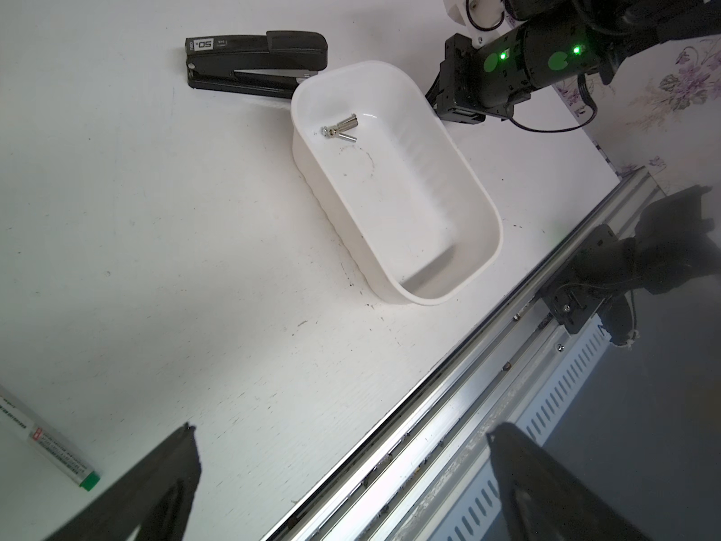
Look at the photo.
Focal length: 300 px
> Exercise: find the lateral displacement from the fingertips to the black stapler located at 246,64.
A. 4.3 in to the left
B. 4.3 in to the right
A.
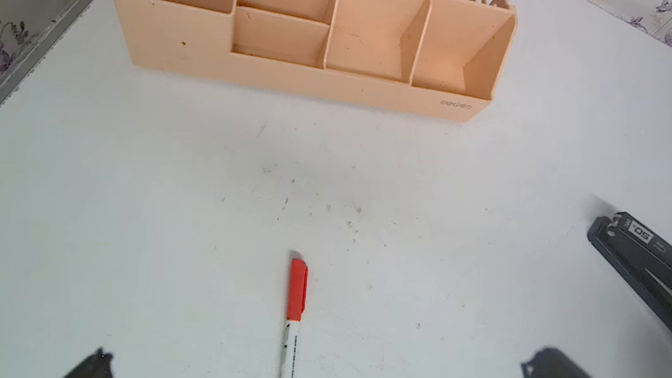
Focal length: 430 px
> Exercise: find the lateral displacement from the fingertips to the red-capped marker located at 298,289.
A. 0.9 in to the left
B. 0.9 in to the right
A.
